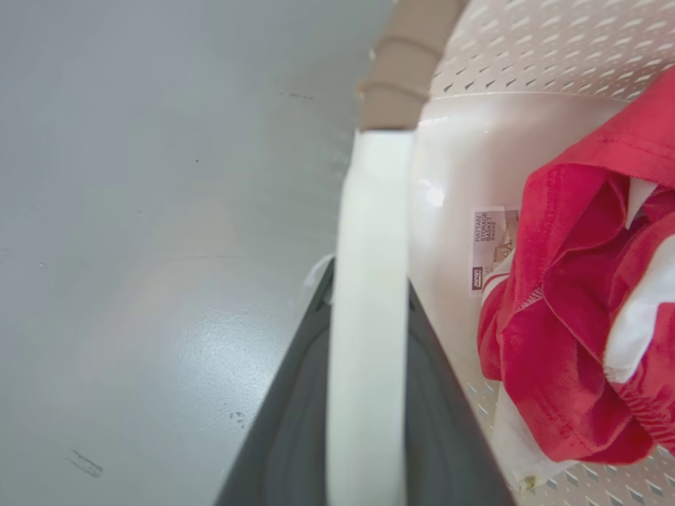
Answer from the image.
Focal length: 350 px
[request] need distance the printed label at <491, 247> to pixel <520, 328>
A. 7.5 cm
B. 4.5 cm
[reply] B
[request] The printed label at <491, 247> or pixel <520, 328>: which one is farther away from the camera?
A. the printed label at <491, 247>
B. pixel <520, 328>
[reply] A
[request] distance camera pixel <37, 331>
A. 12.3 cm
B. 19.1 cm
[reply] B
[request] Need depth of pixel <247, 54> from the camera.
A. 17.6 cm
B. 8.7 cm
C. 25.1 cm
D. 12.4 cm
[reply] A
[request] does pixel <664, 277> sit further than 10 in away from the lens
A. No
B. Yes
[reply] A
